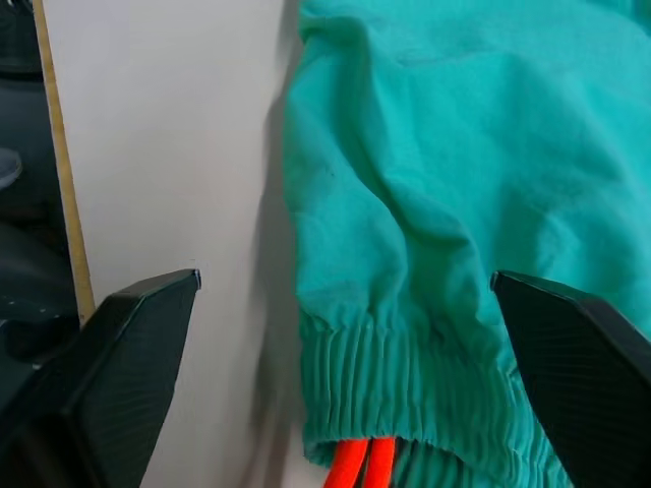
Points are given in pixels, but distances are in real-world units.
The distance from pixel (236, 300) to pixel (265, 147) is 5.7 centimetres.
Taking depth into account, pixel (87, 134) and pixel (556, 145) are 16.4 centimetres apart.
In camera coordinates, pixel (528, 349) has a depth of 8.5 centimetres.
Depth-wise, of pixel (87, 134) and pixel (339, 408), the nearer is pixel (339, 408).
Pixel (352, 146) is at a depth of 13.2 centimetres.
